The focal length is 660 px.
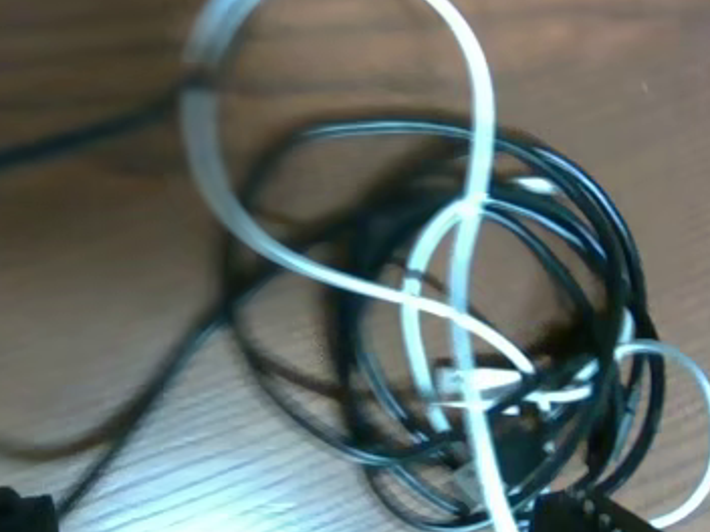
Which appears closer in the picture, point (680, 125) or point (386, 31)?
point (386, 31)

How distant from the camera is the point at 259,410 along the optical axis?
0.632ft

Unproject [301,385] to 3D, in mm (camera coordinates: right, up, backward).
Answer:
(-16, -37, -197)

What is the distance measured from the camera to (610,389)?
0.719ft

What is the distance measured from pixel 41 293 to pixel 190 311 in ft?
0.136

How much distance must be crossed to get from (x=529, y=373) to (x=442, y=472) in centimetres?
4.2

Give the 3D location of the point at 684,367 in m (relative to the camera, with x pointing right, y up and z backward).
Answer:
(0.118, -0.037, -0.244)

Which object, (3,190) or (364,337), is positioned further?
(364,337)

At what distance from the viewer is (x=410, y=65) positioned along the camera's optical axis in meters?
0.216

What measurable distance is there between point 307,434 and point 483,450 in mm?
54

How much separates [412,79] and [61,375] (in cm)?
14.1

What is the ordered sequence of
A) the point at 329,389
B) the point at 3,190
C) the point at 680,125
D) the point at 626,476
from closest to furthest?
the point at 3,190, the point at 329,389, the point at 626,476, the point at 680,125

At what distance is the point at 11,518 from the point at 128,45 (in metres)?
0.143

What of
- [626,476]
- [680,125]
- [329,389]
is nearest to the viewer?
[329,389]

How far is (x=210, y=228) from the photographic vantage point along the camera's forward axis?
19.1 centimetres

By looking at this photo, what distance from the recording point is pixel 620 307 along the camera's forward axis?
222mm

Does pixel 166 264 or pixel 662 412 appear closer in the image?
pixel 166 264

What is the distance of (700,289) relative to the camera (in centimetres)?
24.8

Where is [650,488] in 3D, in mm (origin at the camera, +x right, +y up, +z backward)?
(104, -79, -237)

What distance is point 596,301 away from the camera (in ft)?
0.765

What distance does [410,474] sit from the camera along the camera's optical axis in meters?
0.204

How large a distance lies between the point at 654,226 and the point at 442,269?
84 millimetres

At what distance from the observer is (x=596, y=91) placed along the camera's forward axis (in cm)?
23.8
